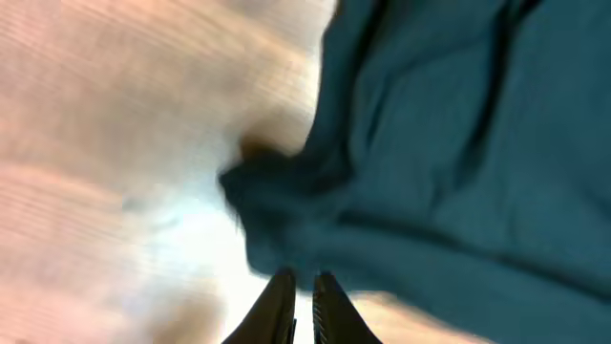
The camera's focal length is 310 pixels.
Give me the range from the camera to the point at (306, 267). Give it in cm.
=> 26.7 centimeters.
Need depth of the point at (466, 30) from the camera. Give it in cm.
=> 21.1 centimeters.
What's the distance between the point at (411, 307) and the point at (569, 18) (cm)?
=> 25.9 centimeters.
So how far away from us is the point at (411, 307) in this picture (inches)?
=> 11.5 inches.
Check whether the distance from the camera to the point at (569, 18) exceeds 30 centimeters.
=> No.
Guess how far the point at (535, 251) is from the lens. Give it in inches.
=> 10.7 inches.
